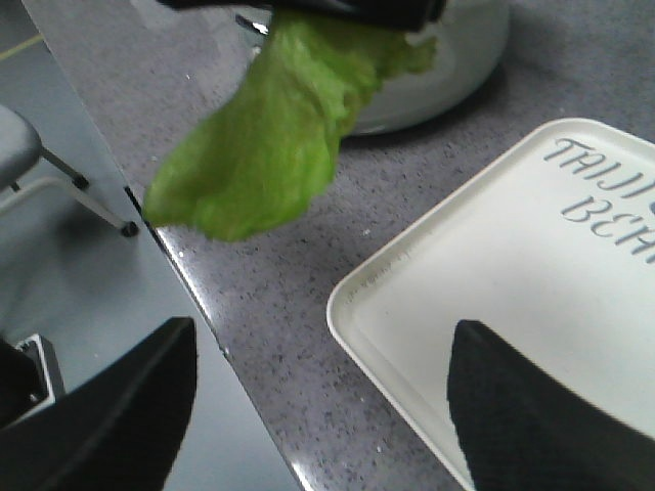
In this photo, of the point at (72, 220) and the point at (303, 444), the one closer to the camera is the point at (303, 444).
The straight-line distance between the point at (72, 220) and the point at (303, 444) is 183.4 cm.
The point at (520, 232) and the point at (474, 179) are 5.5 cm apart.
